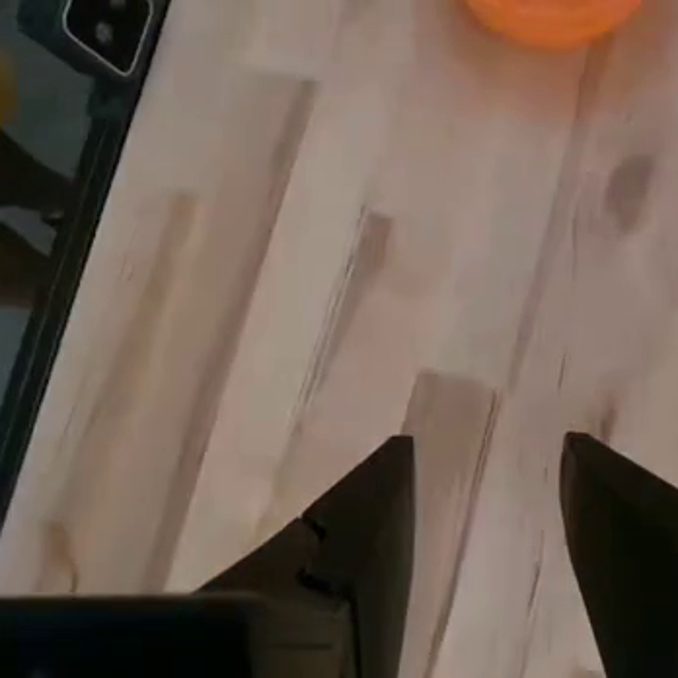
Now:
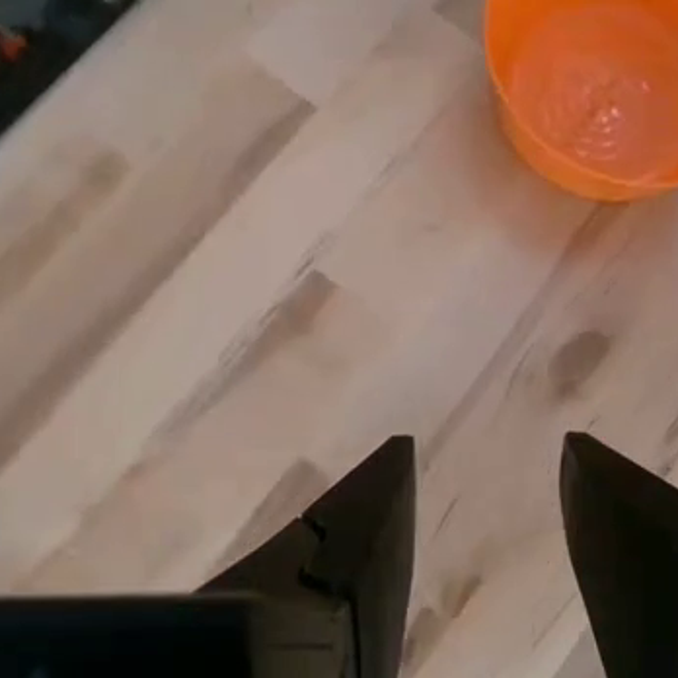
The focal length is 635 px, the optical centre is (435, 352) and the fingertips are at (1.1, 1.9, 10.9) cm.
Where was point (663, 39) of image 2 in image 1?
out of view
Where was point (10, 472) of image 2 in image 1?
[206, 465]
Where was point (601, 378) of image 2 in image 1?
[655, 196]
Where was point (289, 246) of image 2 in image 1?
[343, 203]
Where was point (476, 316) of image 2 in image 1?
[521, 191]
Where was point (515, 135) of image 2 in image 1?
[493, 17]
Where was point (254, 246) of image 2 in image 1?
[315, 216]
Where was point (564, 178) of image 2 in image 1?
[549, 34]
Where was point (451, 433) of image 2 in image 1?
[538, 302]
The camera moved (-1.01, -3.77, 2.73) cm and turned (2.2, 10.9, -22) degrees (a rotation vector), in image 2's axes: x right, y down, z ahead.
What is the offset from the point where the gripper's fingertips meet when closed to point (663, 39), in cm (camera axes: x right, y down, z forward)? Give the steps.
In image 1: out of view, so can't triangulate
Depth by eye ≈ 28.6 cm
Right of the camera ≈ 10.4 cm
Down from the camera ≈ -14.2 cm
Offset = (right, down, depth) - fingertips = (10.4, -14.2, 28.6) - (1.1, 1.9, 10.9) = (9.3, -16.1, 17.7) cm
Between the fingers? no
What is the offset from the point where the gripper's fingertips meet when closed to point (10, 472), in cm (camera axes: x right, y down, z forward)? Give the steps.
In image 1: (206, 465)
Lens distortion: small
With the camera's turn undone = (206, 465) rotated by (-2.2, -10.9, 22) degrees = (24, 374)
Shift in y = 374 - 472 = -98 px
Pixels from centre = 374 - 352 = 22 px
Depth = (focal length * move down - pixels from centre * move ahead) / shift = (635 * (-3.77) - 22 * 2.73) / (-98) = (-2393.95 - 60.06) / (-98) = -2454.01 / (-98) = 25.0 cm
Right of the camera ≈ -17.0 cm
Down from the camera ≈ 4.8 cm
Offset = (right, down, depth) - fingertips = (-17.0, 4.8, 25.0) - (1.1, 1.9, 10.9) = (-18.1, 2.9, 14.1) cm
Between the fingers? no
